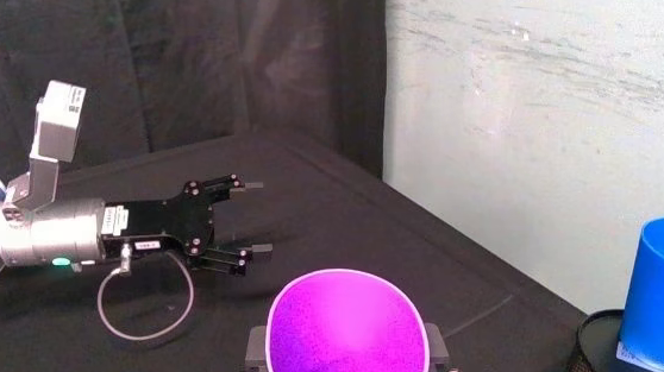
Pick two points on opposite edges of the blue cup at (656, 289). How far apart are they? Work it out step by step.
Real size ≈ 9.1 cm
Edge pixels: (656, 220), (656, 365)
Apparent size = 365 - 220 = 145 px
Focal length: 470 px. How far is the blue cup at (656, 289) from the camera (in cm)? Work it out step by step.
Depth = focal length × real size / apparent size = 470 × 9.1 / 145 = 29.5 cm
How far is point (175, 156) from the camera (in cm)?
82.5
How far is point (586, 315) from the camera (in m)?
0.46
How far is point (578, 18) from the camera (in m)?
0.66
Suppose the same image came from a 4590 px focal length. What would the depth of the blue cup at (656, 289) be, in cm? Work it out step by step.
Depth = focal length × real size / apparent size = 4590 × 9.1 / 145 = 288.1 cm
